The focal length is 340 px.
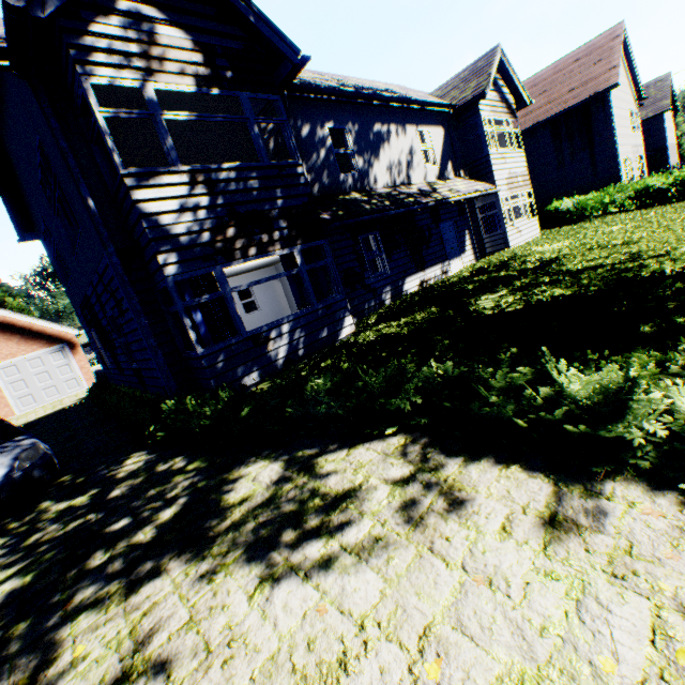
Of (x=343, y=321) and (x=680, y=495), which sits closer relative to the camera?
(x=680, y=495)

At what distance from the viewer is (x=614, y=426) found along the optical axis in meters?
3.04

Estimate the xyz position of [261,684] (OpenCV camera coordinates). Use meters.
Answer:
(-0.51, 2.16, 2.16)

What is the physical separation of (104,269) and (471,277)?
1086cm

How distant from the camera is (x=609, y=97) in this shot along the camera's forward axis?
21.2 m

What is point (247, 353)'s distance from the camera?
7387 mm

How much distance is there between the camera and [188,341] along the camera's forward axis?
25.3 ft

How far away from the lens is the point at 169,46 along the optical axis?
22.0 feet

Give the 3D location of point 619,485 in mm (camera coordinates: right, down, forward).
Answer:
(2324, 1200, 2877)

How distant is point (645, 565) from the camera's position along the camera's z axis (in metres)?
2.25

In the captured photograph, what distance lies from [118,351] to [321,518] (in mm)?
9683

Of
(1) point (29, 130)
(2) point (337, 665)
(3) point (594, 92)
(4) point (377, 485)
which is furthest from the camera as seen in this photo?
(3) point (594, 92)

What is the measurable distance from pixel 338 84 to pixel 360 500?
15.1 m

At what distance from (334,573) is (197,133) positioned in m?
18.1

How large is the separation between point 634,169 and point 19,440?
36190 millimetres

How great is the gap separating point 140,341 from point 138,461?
2581mm

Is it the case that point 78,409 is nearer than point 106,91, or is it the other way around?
point 106,91

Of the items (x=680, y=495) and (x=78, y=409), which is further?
(x=78, y=409)

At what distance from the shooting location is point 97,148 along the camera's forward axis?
22.1 feet

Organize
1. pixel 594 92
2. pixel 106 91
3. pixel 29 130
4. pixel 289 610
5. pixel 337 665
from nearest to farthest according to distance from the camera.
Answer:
pixel 337 665 → pixel 289 610 → pixel 29 130 → pixel 106 91 → pixel 594 92

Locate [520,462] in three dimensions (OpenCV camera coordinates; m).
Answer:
(1.77, 1.20, 3.40)

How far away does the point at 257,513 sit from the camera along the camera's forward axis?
372 cm

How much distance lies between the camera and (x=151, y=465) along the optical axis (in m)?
6.13
